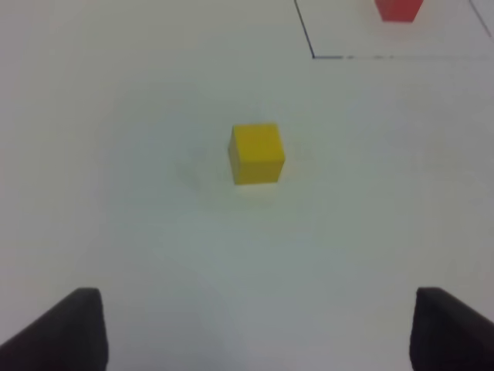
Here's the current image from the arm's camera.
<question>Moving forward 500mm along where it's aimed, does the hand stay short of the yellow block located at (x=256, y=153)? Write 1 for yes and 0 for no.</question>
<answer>0</answer>
